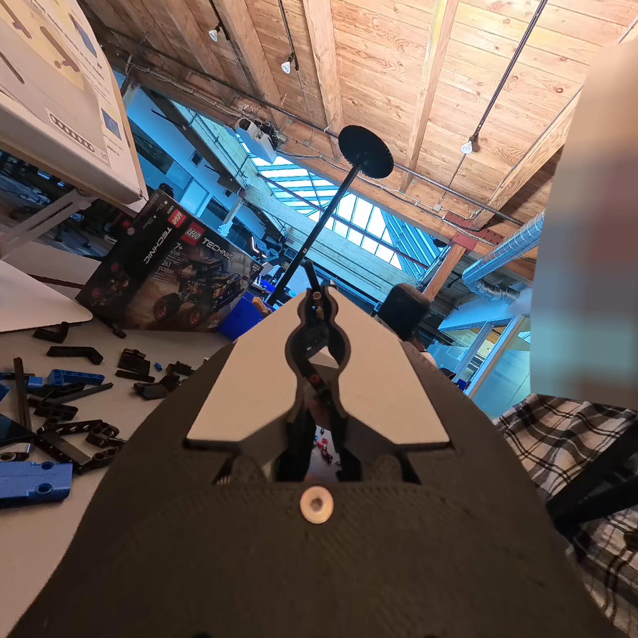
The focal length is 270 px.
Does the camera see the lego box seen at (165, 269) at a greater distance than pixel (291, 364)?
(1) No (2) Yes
(2) Yes

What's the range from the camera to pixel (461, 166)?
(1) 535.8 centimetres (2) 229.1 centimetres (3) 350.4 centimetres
(3) 350.4 centimetres

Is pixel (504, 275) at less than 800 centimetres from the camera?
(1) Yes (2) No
(1) Yes

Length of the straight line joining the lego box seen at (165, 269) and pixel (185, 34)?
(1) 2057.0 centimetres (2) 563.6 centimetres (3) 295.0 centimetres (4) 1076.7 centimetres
(2) 563.6 centimetres

